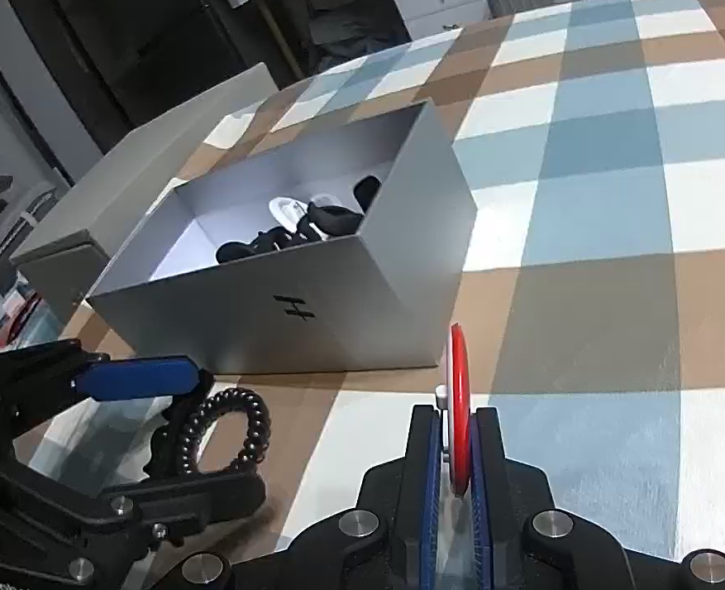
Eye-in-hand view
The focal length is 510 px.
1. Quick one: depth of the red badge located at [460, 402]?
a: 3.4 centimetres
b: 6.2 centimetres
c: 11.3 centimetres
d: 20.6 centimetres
c
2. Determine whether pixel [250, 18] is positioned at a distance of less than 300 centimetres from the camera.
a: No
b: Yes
b
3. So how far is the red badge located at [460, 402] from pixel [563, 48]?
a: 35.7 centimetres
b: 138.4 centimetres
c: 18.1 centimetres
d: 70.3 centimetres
a
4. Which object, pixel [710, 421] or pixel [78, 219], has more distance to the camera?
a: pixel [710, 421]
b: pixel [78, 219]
b
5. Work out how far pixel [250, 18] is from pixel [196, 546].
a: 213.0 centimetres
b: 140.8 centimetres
a
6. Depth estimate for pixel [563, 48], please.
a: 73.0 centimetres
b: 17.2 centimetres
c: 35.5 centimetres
c
